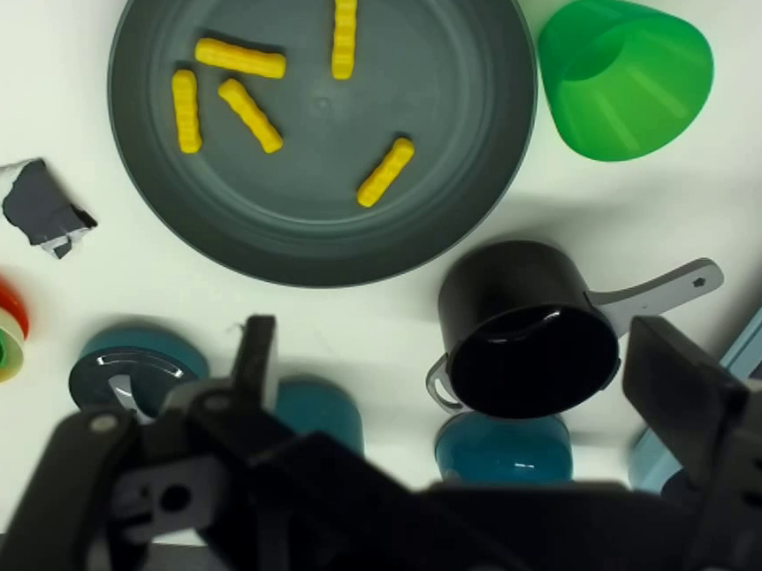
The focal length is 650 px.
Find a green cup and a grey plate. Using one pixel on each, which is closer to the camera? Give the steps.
Green cup: pixel (625, 55), depth ~ 33.4 cm
Grey plate: pixel (263, 209), depth ~ 45.7 cm
Depths: 33.4 < 45.7
Closer to the camera: green cup
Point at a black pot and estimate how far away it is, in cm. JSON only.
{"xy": [535, 329], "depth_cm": 49.7}
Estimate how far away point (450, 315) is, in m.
0.463
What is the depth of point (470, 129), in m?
0.416
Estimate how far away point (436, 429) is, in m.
0.612
